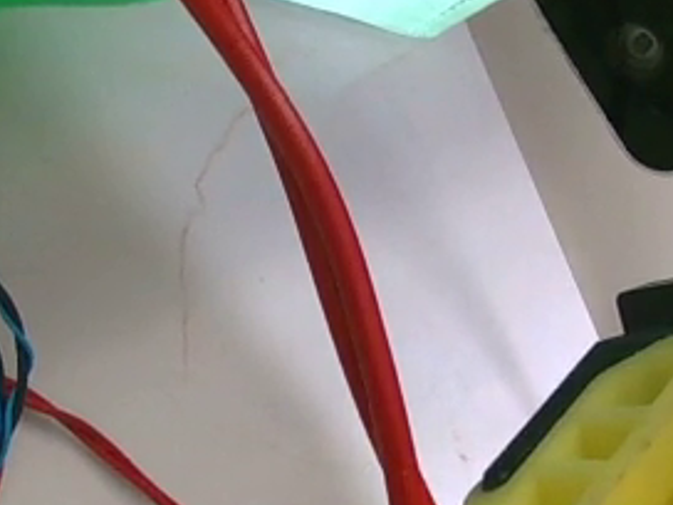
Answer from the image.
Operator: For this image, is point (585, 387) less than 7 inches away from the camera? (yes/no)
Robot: yes
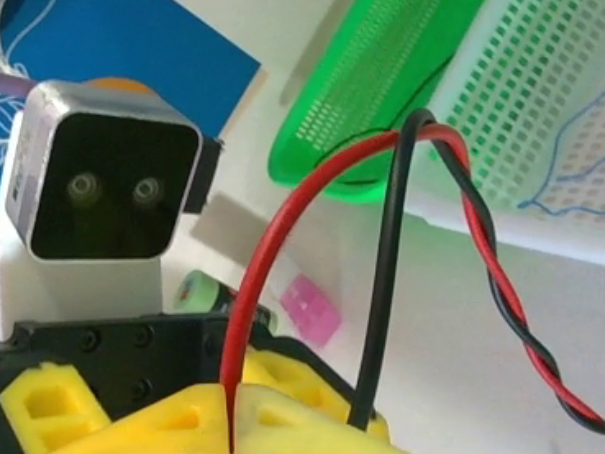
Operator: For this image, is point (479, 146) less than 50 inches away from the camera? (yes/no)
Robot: yes
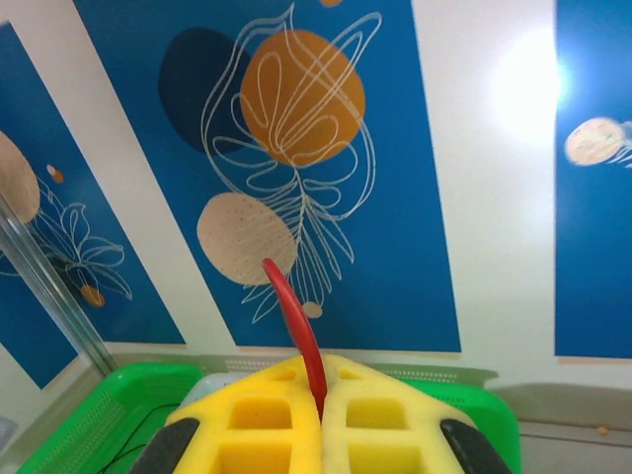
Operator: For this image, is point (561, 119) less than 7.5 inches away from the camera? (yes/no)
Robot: no
